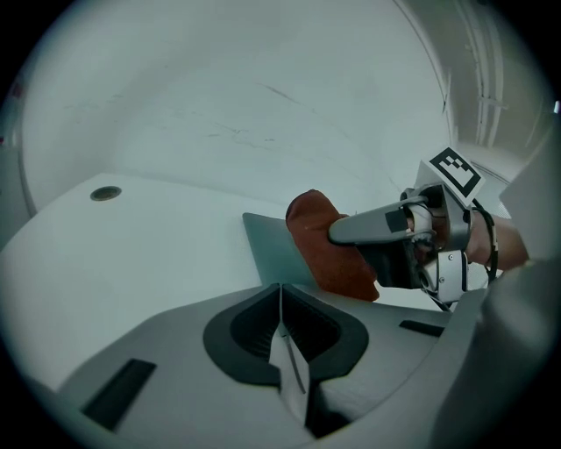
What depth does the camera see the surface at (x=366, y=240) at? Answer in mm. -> 116 mm
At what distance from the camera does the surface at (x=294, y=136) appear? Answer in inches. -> 14.0 in
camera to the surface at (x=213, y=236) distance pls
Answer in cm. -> 20.1 cm
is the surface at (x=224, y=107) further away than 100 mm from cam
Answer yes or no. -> Yes
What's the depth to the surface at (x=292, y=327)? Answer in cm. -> 9.0 cm
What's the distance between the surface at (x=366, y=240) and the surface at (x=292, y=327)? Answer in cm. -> 10.4 cm
